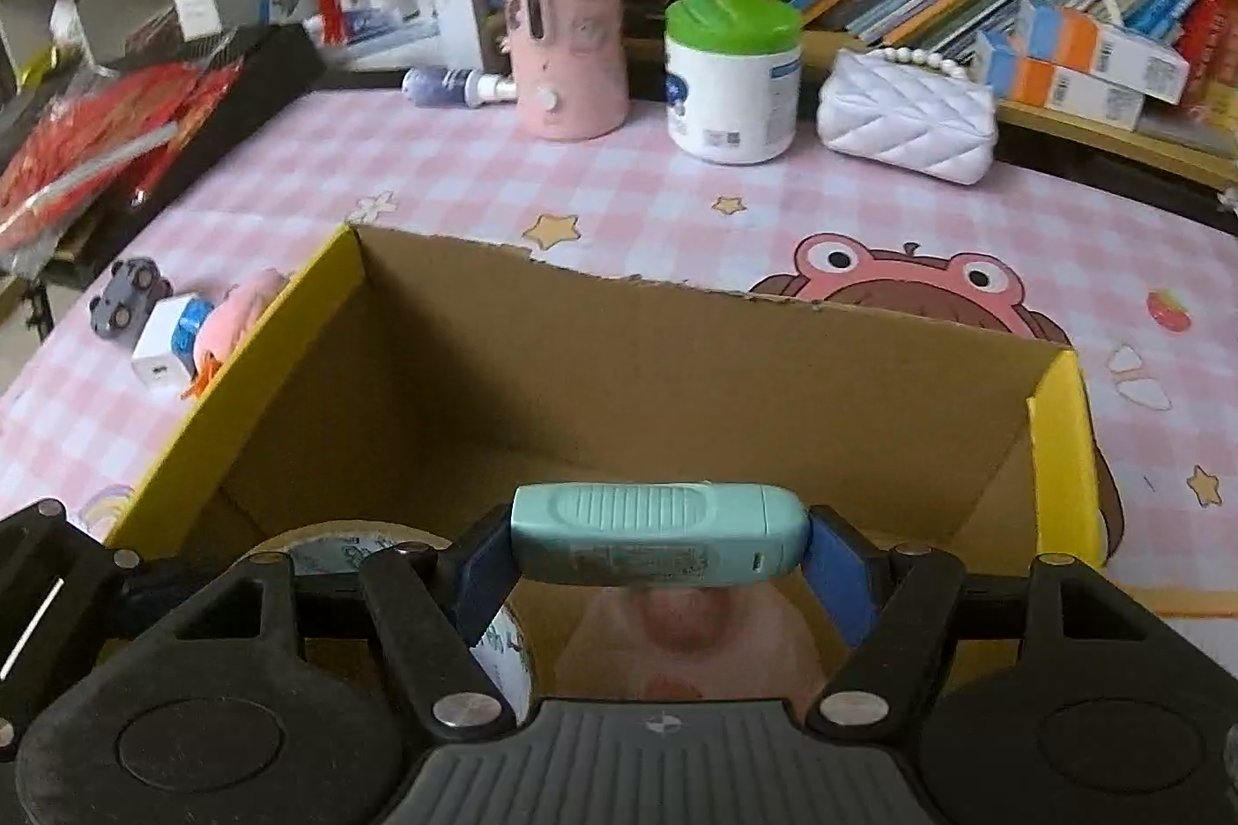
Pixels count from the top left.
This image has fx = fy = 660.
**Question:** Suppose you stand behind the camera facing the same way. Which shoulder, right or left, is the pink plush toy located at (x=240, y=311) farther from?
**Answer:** right

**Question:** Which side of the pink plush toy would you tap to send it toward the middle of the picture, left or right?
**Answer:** left

